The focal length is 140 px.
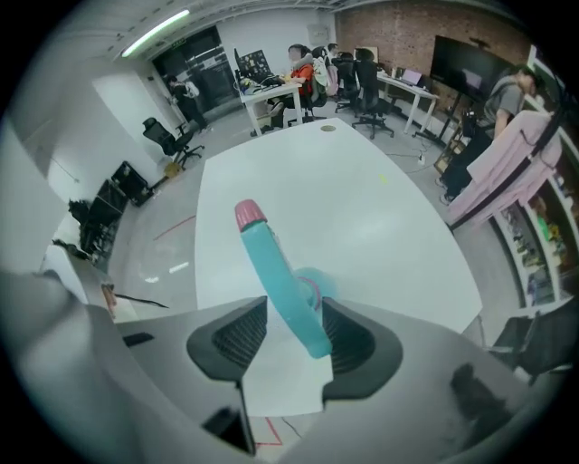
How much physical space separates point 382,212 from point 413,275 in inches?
5.74

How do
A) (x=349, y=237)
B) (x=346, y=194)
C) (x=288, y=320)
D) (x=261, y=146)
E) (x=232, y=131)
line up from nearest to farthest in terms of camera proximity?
1. (x=288, y=320)
2. (x=349, y=237)
3. (x=346, y=194)
4. (x=261, y=146)
5. (x=232, y=131)

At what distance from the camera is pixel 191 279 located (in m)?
1.16

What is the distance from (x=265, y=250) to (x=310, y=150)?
1.380 ft

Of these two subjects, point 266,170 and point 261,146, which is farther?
point 261,146

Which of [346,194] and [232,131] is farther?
[232,131]

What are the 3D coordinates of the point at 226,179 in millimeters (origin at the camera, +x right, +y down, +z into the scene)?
(-214, -169, 398)

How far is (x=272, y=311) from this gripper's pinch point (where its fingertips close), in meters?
0.15

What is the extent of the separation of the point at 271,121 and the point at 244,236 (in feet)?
7.51

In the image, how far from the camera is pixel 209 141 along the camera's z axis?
7.929 ft

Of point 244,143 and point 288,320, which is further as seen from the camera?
point 244,143

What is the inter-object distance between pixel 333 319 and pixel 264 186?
344mm

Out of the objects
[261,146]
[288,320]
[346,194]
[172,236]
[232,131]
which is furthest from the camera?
[232,131]

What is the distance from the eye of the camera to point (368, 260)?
0.765 ft

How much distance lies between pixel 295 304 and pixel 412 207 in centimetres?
34.8

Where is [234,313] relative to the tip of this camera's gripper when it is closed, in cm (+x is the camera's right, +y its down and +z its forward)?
(-2.9, -0.3, -3.3)

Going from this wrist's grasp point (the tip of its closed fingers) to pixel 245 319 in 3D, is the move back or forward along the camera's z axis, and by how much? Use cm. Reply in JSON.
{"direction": "back", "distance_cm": 3.0}

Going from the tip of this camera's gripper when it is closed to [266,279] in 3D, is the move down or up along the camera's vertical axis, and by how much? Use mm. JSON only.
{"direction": "up", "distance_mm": 27}

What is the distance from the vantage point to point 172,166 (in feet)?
6.63

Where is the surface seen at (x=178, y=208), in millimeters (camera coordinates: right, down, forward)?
(-1662, -344, 1631)

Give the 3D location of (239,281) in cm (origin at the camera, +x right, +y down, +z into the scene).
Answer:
(-10.8, 9.8, 25.6)

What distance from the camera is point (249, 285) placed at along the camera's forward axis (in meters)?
0.25

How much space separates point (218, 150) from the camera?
209.4cm

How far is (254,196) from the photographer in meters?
0.34

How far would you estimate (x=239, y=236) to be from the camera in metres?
0.30

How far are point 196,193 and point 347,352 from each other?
2233mm

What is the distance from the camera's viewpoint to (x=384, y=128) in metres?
1.59
